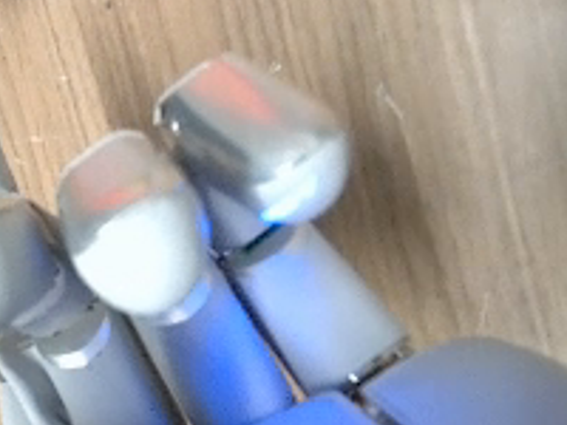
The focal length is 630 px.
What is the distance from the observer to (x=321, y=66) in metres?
0.195

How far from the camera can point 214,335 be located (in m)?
0.093

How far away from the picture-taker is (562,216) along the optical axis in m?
0.175

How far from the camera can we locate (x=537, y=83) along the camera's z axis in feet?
0.574

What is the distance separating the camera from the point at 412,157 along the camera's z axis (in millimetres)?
187

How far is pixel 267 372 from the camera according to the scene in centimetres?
9.7

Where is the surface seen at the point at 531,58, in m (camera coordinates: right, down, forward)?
(0.052, -0.031, 0.175)

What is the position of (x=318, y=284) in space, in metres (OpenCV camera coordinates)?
(0.004, 0.010, 0.097)

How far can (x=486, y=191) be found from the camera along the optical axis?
0.593 feet

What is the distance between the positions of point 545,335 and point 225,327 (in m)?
0.109

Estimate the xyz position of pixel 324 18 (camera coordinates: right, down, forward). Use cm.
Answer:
(0.8, -4.9, 19.4)

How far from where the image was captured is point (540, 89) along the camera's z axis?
175 millimetres

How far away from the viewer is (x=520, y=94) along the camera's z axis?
0.578 ft
